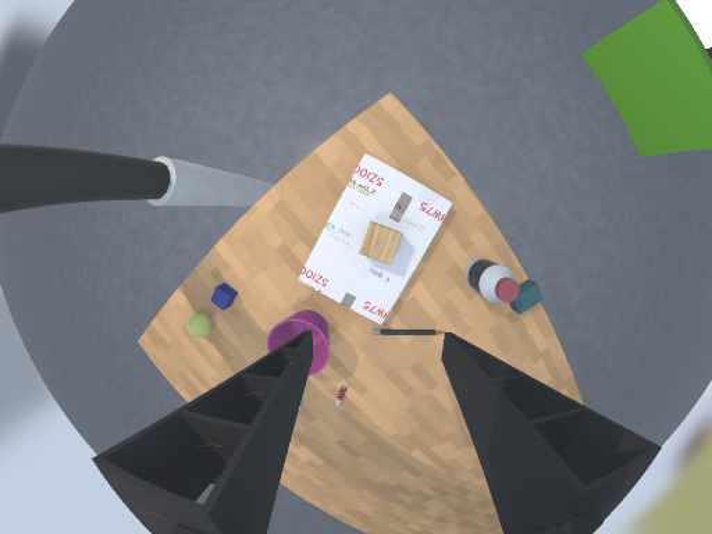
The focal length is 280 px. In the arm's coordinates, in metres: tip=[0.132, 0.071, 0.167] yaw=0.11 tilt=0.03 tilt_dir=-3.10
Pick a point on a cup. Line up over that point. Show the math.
Cup: at (298, 327)
Where the gripper would land: (375, 263)
Gap right in the picture ≈ -0.120 m
Gap up in the picture ≈ -0.113 m
Picture right, in the arm's axes = (cos(yaw), sin(yaw)) = (cos(0.11), sin(0.11)) = (0.994, 0.110)
Picture up, in the arm's axes = (-sin(yaw), cos(yaw)) = (-0.110, 0.994)
Move = gap right · picture right + gap up · picture up = -0.120 · (0.994, 0.110) + (-0.113) · (-0.110, 0.994) = (-0.107, -0.126) m
Target = tip + move = (0.132, 0.071) + (-0.107, -0.126) = (0.025, -0.055) m
Distance to move = √((-0.107)² + (-0.126)²) = 0.165 m
Lined up already (within 0.02 m)? 0.165 ≥ 0.02, so no
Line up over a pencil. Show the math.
Pencil: at (406, 331)
Where the gripper would land: (375, 263)
Gap right in the picture ≈ 0.054 m
Gap up in the picture ≈ -0.111 m
Picture right, in the arm's axes = (cos(yaw), sin(yaw)) = (cos(0.11), sin(0.11)) = (0.994, 0.110)
Picture up, in the arm's axes = (-sin(yaw), cos(yaw)) = (-0.110, 0.994)
Move = gap right · picture right + gap up · picture up = 0.054 · (0.994, 0.110) + (-0.111) · (-0.110, 0.994) = (0.066, -0.104) m
Target = tip + move = (0.132, 0.071) + (0.066, -0.104) = (0.198, -0.033) m
Distance to move = √(0.066² + (-0.104)²) = 0.123 m
Lined up already (within 0.02 m)? 0.123 ≥ 0.02, so no
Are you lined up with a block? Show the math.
Block: at (380, 242)
Where the gripper would land: (375, 263)
Gap right in the picture ≈ 0.005 m
Gap up in the picture ≈ 0.034 m
Picture right, in the arm's axes = (cos(yaw), sin(yaw)) = (cos(0.11), sin(0.11)) = (0.994, 0.110)
Picture up, in the arm's axes = (-sin(yaw), cos(yaw)) = (-0.110, 0.994)
Move = gap right · picture right + gap up · picture up = 0.005 · (0.994, 0.110) + 0.034 · (-0.110, 0.994) = (0.001, 0.034) m
Target = tip + move = (0.132, 0.071) + (0.001, 0.034) = (0.133, 0.105) m
Distance to move = √(0.001² + 0.034²) = 0.034 m
Lined up (within 0.02 m)? 0.034 ≥ 0.02, so no
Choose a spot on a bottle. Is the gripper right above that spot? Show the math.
Bottle: at (491, 280)
Where the gripper would land: (375, 263)
Gap right in the picture ≈ 0.151 m
Gap up in the picture ≈ -0.007 m
Picture right, in the arm's axes = (cos(yaw), sin(yaw)) = (cos(0.11), sin(0.11)) = (0.994, 0.110)
Picture up, in the arm's axes = (-sin(yaw), cos(yaw)) = (-0.110, 0.994)
Move = gap right · picture right + gap up · picture up = 0.151 · (0.994, 0.110) + (-0.007) · (-0.110, 0.994) = (0.151, 0.010) m
Target = tip + move = (0.132, 0.071) + (0.151, 0.010) = (0.283, 0.081) m
Distance to move = √(0.151² + 0.010²) = 0.151 m
Lined up (within 0.02 m)? 0.151 ≥ 0.02, so no
